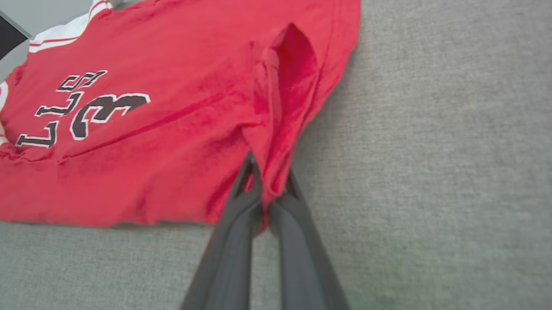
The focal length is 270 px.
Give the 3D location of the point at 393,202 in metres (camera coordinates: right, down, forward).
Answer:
(0.049, 0.020, 0.114)

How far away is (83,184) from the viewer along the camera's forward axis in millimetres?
176

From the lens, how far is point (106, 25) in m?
0.278

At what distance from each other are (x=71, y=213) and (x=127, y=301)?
0.075 meters

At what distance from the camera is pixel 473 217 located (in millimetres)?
103

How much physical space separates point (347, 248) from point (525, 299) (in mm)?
60

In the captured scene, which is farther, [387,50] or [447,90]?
[387,50]

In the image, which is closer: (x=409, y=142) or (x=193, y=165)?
(x=409, y=142)

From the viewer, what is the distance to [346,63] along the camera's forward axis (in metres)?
0.150

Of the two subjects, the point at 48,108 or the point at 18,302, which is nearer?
the point at 18,302

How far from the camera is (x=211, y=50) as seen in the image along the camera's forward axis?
0.192 m

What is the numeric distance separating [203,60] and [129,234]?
0.124 meters

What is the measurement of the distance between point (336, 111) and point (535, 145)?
0.268 ft

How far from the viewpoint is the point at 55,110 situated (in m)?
0.232

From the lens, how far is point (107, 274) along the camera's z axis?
148 millimetres

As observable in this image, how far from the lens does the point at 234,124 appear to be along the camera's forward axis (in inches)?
5.75

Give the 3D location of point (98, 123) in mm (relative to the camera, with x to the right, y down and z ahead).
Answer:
(-133, -24, 193)
